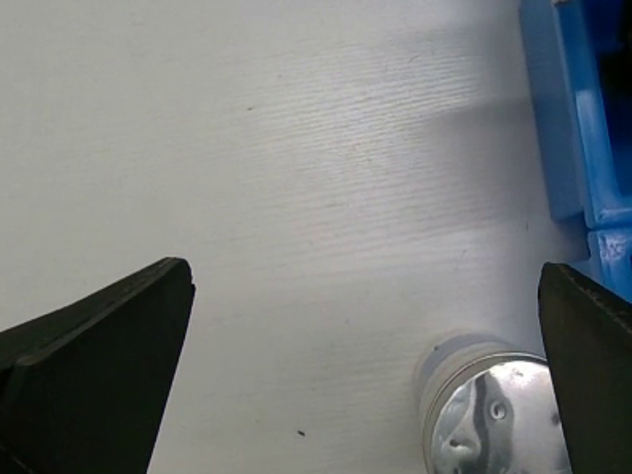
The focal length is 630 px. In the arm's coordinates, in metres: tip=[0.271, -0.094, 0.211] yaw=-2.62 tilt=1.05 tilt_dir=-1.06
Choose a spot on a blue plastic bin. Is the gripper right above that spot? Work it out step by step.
Blue plastic bin: pixel (607, 176)
Spot straight below the gripper: (372, 296)
Gap right in the image ≈ 0.091 m
Gap up in the image ≈ 0.044 m
Image right, in the arm's axes = (cos(yaw), sin(yaw)) = (cos(-2.62), sin(-2.62)) = (-0.867, -0.498)
Image up, in the arm's axes = (-sin(yaw), cos(yaw)) = (0.498, -0.867)
Move = gap right * image right + gap up * image up = 0.091 * (-0.867, -0.498) + 0.044 * (0.498, -0.867) = (-0.057, -0.083) m
Goal = tip + move = (0.271, -0.094) + (-0.057, -0.083) = (0.214, -0.177) m
Length of the move = sqrt((-0.057)^2 + (-0.083)^2) = 0.101 m
Lined up (within 0.02 m)? 0.101 >= 0.02, so no
